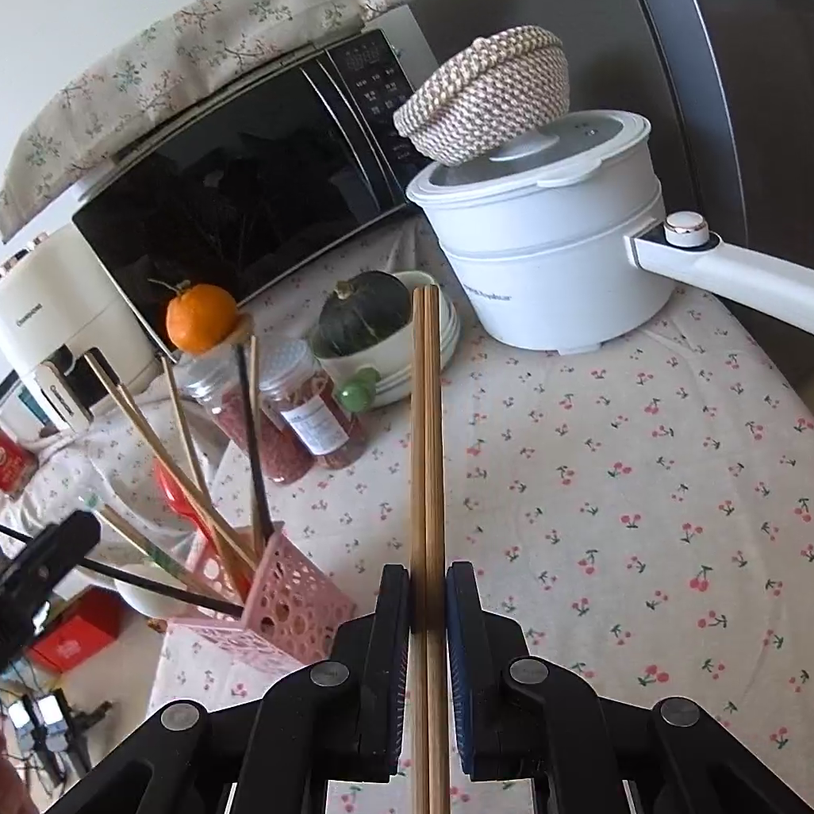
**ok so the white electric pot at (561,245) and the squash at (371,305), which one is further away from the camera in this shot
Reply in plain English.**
Of the white electric pot at (561,245) and the squash at (371,305), the camera is farther from the squash.

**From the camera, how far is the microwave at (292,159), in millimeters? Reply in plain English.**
The range from the camera to the microwave at (292,159) is 499 mm.

